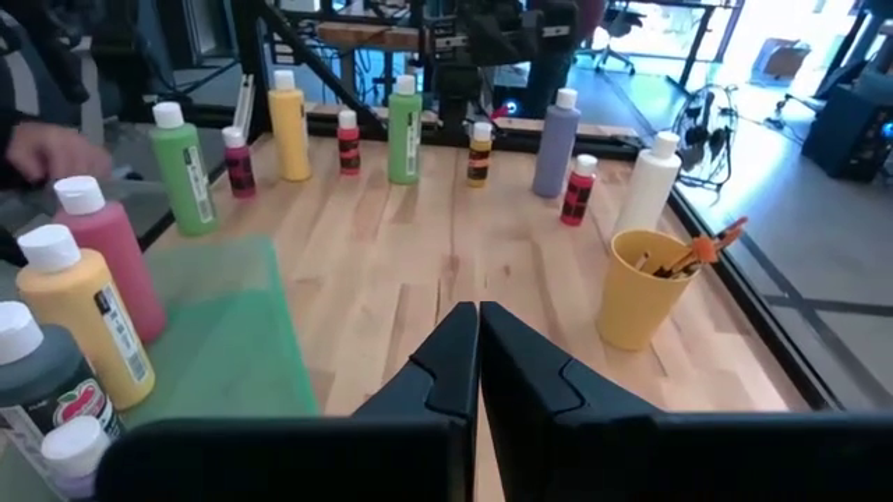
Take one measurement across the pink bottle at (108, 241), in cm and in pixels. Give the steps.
Real span ≈ 15.8 cm
Edge pixels: (64, 179), (165, 319)
Span in the image = √((165 - 64)² + (319 - 179)²) = 173 px
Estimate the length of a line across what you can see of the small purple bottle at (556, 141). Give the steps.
Real span ≈ 16.8 cm
Edge pixels: (545, 197), (568, 88)
Span in the image = √((568 - 545)² + (197 - 88)²) = 111 px
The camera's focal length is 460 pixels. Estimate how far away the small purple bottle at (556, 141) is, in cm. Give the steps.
Depth = focal length × real span / span in the image = 460 × 16.8 / 111 = 69.6 cm
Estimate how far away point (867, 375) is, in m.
1.557
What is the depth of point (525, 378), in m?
0.069
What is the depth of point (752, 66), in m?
4.129
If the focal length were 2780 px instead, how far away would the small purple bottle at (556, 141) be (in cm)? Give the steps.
Depth = focal length × real span / span in the image = 2780 × 16.8 / 111 = 420.8 cm
